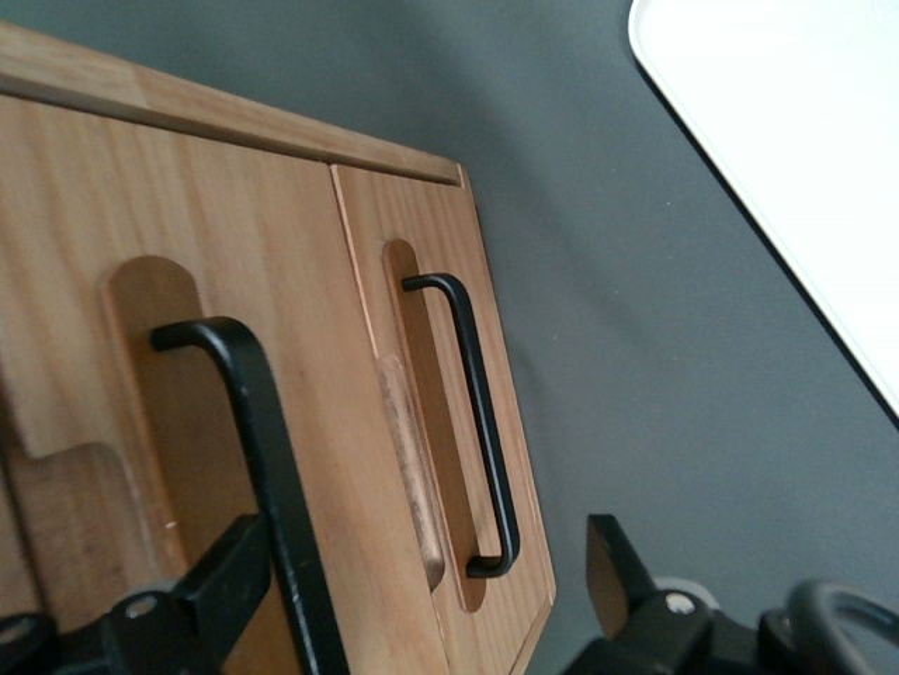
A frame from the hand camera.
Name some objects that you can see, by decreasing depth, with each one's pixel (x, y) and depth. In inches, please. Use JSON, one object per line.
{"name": "white tray", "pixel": [795, 103], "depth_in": 12.2}
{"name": "wooden cabinet", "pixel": [134, 200], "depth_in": 6.3}

